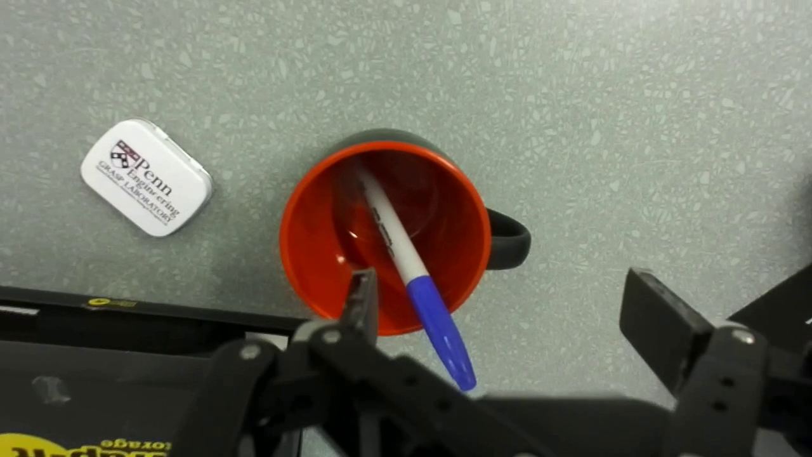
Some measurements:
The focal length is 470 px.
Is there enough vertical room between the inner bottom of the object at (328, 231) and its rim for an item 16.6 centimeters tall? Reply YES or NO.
NO.
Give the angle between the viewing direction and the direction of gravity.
21°.
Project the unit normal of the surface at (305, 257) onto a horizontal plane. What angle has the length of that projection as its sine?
86°.
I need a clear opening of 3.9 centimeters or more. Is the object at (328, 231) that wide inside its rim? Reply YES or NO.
YES.
